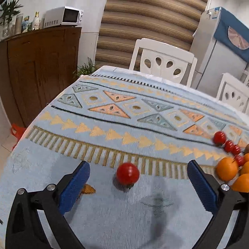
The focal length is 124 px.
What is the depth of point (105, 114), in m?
0.23
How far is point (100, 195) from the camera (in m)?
0.12
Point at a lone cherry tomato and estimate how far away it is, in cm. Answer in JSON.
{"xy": [127, 173], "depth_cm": 12.9}
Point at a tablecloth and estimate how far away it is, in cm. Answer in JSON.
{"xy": [117, 219], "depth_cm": 10.7}
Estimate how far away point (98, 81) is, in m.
0.32
